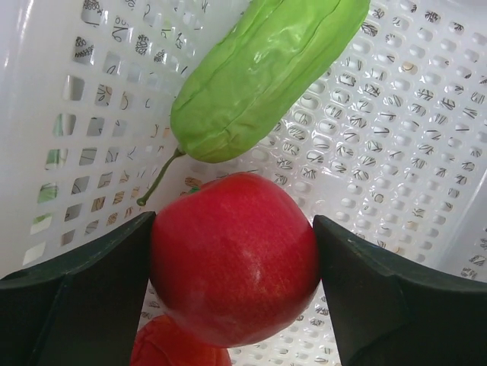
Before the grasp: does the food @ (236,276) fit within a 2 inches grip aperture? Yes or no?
No
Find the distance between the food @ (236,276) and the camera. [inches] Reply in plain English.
The distance between the lens and the food @ (236,276) is 3.9 inches.
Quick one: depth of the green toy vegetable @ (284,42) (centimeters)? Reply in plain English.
The distance between the lens and the green toy vegetable @ (284,42) is 11.9 centimeters.
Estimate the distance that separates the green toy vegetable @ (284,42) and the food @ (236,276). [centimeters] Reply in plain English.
The real-world distance between the green toy vegetable @ (284,42) and the food @ (236,276) is approximately 9.2 centimeters.
